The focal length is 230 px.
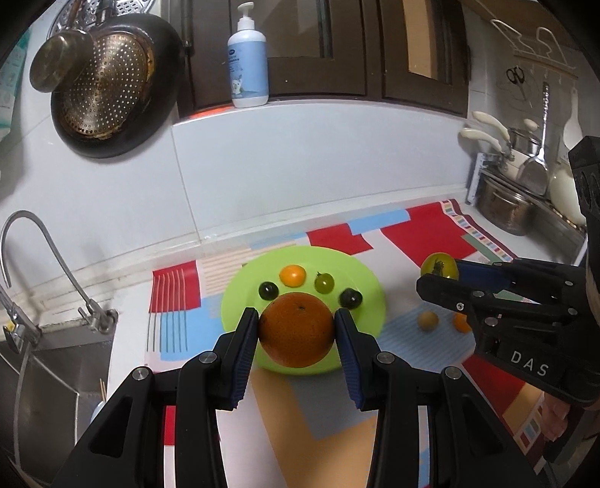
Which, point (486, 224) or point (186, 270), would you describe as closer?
point (186, 270)

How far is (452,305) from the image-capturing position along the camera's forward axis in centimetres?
11.1

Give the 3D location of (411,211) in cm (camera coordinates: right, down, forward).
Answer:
(25.4, -7.5, 48.4)

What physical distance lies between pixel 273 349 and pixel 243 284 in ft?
0.787

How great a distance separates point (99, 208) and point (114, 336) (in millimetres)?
213

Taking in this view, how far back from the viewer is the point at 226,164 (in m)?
0.332

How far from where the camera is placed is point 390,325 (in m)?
0.275

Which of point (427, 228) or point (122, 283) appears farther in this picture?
point (427, 228)

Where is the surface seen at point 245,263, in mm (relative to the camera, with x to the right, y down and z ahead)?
(-90, 33, 378)

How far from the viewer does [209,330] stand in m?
0.281

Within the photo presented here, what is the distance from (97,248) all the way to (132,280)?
0.309 feet

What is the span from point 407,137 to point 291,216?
0.294m

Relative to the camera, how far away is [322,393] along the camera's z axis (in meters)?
0.209

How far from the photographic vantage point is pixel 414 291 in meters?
0.319

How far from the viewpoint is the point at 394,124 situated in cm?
38.6

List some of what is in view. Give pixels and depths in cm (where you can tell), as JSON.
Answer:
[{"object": "pump bottle", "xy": [247, 61], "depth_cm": 25.6}, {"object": "green plate", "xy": [369, 285], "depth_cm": 31.3}, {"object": "strainer", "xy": [108, 84]}, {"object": "small orange fruit", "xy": [292, 276], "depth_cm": 32.1}, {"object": "faucet", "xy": [59, 254]}]

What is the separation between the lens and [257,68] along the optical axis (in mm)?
271

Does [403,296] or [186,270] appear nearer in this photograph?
[403,296]
